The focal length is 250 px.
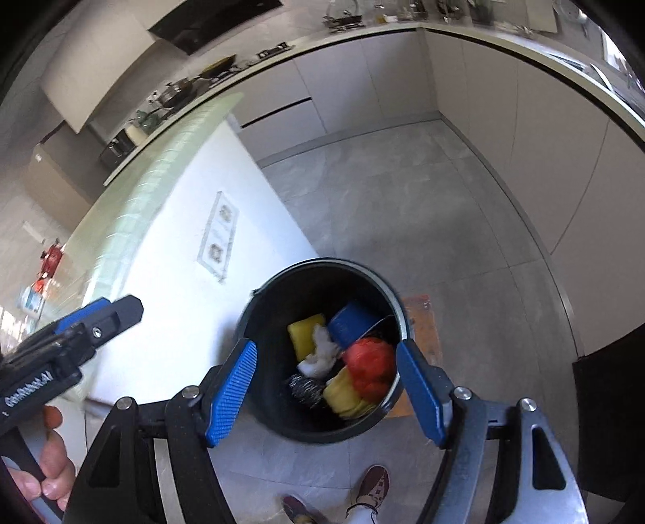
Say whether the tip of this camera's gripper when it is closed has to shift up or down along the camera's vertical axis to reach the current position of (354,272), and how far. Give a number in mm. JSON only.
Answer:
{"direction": "up", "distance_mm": 43}

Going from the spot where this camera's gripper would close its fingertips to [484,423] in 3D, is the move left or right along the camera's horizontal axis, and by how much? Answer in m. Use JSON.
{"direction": "right", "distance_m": 0.047}

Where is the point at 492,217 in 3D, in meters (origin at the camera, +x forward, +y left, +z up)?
(0.984, -0.820, 0.297)

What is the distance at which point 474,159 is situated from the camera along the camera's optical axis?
3.893 ft

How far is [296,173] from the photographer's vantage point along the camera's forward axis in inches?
65.30

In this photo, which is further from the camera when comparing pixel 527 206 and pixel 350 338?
pixel 527 206

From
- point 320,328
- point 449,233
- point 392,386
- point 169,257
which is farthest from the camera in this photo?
point 449,233

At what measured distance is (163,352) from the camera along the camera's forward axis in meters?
0.28

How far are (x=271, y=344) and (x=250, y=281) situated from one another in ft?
0.67

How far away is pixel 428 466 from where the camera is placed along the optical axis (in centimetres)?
62.3

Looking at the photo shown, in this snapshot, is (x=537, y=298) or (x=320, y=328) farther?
(x=537, y=298)

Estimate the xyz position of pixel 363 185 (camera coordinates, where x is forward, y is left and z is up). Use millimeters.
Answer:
(1374, -225, 540)

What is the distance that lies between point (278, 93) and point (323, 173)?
667 mm

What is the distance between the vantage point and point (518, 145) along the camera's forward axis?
68.6 cm

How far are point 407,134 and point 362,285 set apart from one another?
5.352 ft

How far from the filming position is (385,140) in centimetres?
152.5

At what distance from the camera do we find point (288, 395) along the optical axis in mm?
376

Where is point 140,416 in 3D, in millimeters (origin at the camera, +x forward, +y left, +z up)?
(58, 64, -48)

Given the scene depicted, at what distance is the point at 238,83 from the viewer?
1.19 m

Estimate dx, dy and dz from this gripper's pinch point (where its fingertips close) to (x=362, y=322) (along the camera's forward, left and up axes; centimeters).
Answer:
(22.8, -5.4, -2.8)

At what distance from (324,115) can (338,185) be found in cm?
60.2

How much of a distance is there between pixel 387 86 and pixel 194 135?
4.929 ft

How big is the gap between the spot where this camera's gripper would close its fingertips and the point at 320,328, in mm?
296

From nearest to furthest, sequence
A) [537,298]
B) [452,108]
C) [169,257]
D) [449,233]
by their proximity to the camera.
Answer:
[169,257]
[537,298]
[449,233]
[452,108]

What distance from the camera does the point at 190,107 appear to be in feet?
4.15

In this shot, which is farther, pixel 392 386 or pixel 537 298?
pixel 537 298

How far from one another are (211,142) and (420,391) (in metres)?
0.62
